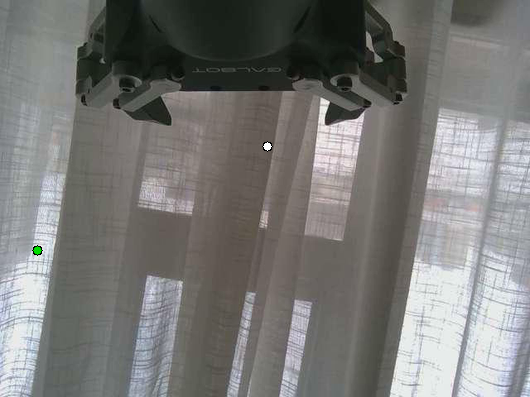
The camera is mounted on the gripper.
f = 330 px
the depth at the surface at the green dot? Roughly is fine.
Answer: 484 mm
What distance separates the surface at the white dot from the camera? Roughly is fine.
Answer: 436 mm
